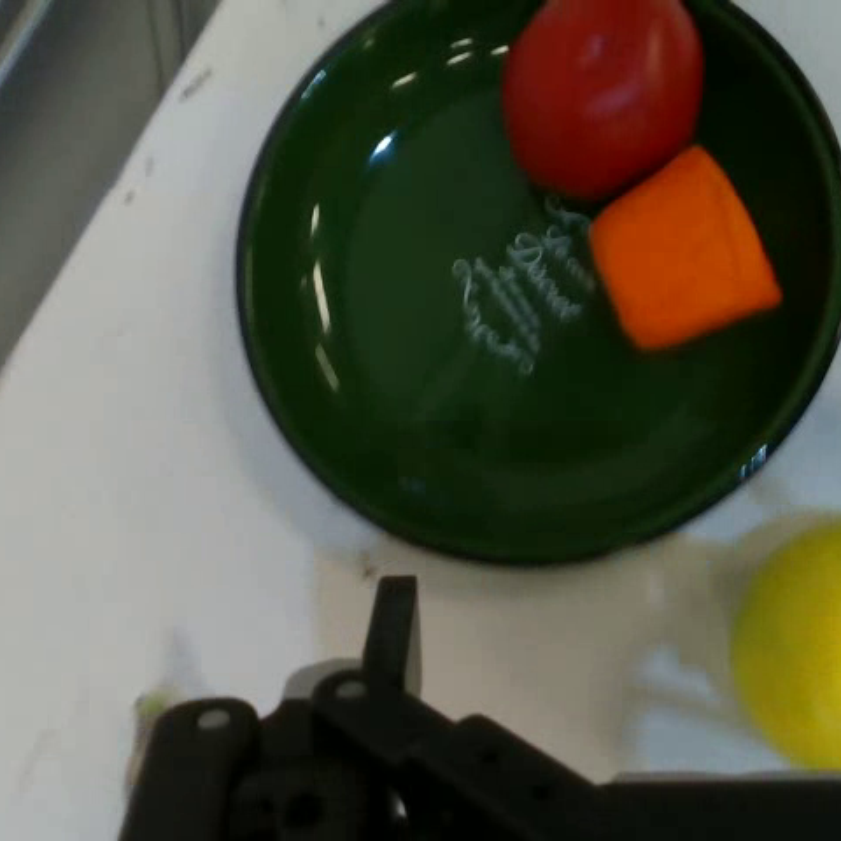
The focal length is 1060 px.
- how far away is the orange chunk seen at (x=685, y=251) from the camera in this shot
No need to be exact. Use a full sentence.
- The distance between the lens and the orange chunk seen at (x=685, y=251) is 35 cm.
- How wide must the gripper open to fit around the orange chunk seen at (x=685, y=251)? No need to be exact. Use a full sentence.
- The physical width of the orange chunk seen at (x=685, y=251) comes out to 5 cm.
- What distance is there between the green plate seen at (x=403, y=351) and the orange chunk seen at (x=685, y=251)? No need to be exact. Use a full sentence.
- Going straight from the green plate seen at (x=403, y=351) to the orange chunk seen at (x=685, y=251) covers 12 cm.
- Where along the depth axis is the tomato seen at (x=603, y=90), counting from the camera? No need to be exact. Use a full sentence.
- Along the camera's viewing axis, the tomato seen at (x=603, y=90) is 35 cm out.
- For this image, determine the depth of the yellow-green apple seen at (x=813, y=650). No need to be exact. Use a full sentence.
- The range from the camera to the yellow-green apple seen at (x=813, y=650) is 31 cm.
